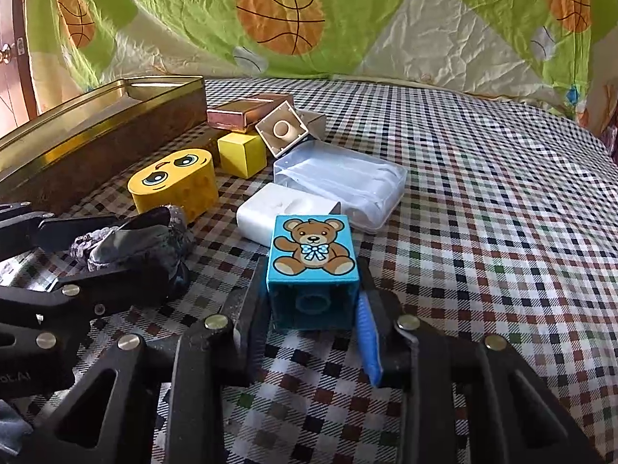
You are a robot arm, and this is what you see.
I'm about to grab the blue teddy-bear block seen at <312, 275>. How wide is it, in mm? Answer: around 31 millimetres
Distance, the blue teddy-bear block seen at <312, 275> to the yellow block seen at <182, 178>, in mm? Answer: around 101 millimetres
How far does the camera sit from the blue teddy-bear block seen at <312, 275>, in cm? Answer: around 9.5 centimetres
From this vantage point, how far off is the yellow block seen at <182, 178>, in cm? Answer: around 15.5 centimetres
